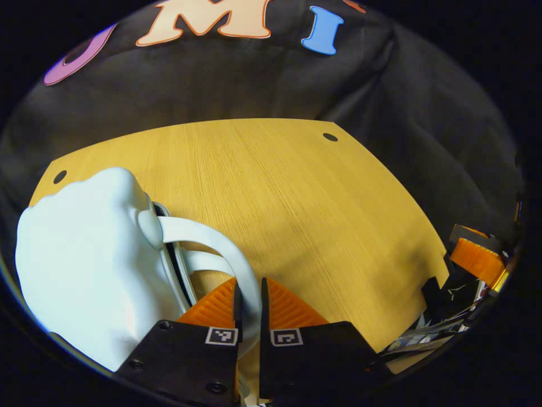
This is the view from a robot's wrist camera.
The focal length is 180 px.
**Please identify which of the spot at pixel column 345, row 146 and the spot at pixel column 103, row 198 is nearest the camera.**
the spot at pixel column 103, row 198

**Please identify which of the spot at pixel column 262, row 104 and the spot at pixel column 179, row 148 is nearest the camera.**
the spot at pixel column 179, row 148

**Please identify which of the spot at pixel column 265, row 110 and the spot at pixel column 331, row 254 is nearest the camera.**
the spot at pixel column 331, row 254

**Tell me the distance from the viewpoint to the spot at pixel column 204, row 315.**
about 8.0 cm

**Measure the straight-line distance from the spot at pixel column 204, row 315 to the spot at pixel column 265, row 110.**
about 62.9 cm

